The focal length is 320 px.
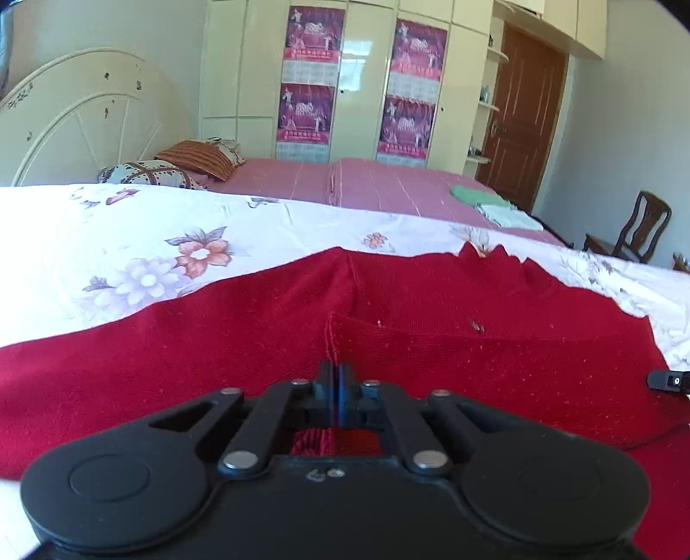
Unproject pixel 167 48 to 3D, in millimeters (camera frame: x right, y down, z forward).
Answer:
(-928, -1341, 1179)

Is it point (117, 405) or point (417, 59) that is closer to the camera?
point (117, 405)

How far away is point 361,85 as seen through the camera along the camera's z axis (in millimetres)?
1875

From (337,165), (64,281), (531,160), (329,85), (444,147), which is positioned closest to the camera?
(64,281)

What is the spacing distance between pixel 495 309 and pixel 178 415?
0.768 feet

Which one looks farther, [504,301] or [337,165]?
[337,165]

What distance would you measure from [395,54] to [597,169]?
201.4cm

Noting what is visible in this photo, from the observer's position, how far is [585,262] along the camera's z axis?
352 mm

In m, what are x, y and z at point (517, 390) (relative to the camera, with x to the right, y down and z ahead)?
(0.110, 0.059, 0.168)

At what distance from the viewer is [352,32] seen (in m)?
1.64

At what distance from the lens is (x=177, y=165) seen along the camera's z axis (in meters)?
1.21

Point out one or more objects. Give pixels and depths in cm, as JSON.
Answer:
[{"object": "red sweater", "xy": [431, 344], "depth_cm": 19.2}]

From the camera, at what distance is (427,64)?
70.02 inches

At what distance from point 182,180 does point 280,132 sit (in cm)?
121.0

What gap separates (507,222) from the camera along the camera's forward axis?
3.765ft

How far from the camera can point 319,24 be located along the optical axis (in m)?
1.59

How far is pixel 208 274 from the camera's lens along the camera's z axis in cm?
23.6

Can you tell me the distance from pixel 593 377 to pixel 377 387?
0.20 meters
